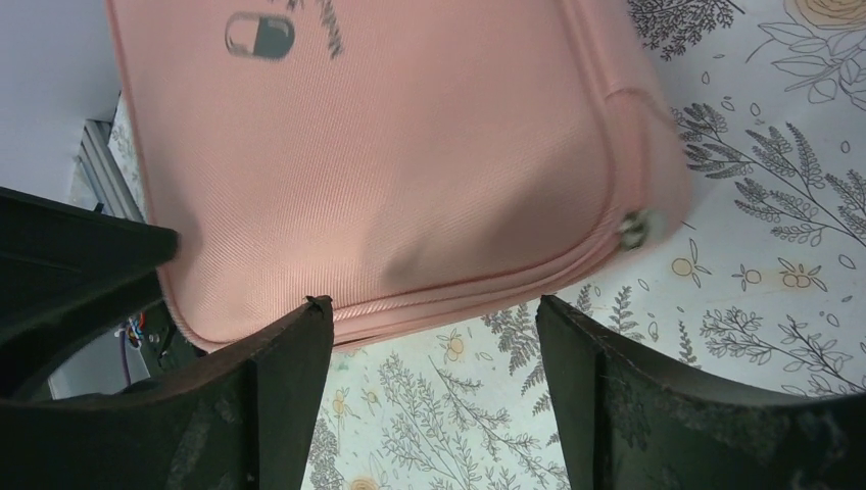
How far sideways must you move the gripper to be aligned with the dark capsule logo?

8 centimeters to the left

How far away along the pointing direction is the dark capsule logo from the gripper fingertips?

11 centimeters

